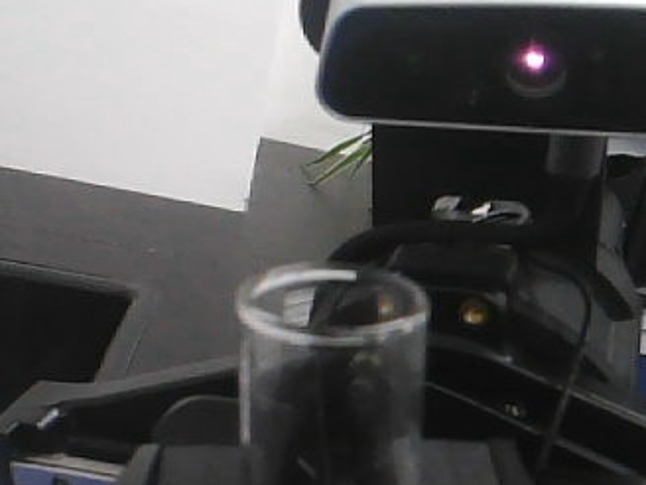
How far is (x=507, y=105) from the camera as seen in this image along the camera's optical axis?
170 millimetres

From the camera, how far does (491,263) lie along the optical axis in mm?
200

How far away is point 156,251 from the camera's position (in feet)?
4.239

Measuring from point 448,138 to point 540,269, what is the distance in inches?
1.39

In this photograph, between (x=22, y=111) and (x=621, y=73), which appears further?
(x=22, y=111)

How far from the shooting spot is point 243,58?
4.971 ft

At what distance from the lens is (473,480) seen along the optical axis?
106 millimetres

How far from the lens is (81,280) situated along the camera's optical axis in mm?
1120

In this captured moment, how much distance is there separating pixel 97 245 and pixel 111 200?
240 millimetres

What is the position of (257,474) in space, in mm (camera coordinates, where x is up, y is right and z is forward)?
(-24, -7, 101)

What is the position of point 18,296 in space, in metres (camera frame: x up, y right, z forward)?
(-0.062, -0.345, 1.107)

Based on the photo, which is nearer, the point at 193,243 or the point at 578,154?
the point at 578,154

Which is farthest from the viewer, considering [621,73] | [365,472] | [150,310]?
[150,310]

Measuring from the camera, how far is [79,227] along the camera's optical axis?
4.312ft

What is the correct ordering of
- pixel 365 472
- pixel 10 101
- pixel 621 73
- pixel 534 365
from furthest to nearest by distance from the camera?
pixel 10 101, pixel 534 365, pixel 621 73, pixel 365 472

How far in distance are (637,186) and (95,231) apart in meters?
1.091

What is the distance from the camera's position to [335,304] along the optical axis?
0.105 m

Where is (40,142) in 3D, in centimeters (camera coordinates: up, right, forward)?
(15.5, -44.1, 153.1)

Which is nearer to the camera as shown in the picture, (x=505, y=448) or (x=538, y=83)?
(x=505, y=448)

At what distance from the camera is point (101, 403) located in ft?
0.629

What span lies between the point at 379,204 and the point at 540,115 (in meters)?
0.068

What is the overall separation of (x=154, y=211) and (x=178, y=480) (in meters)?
1.389

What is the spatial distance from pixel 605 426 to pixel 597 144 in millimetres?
58
